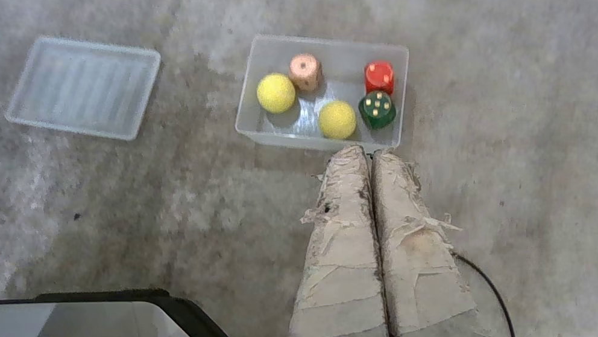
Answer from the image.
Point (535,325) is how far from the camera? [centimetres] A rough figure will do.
55 centimetres.
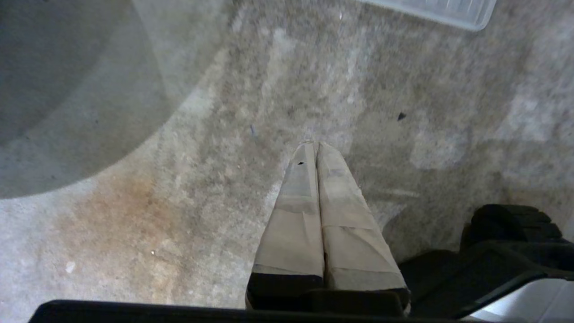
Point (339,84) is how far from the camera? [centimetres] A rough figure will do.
48 centimetres.
